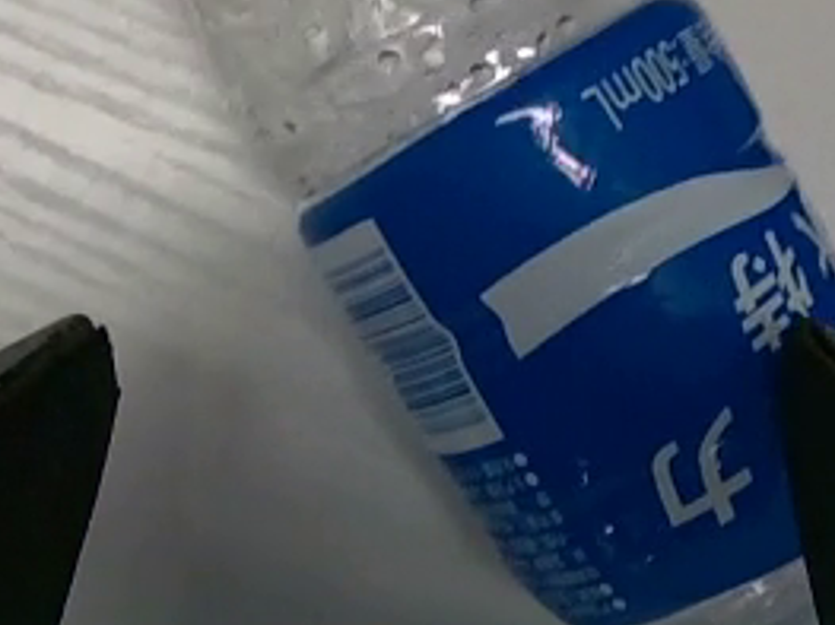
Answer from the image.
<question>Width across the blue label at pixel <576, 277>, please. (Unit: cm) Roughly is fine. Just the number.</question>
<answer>6</answer>
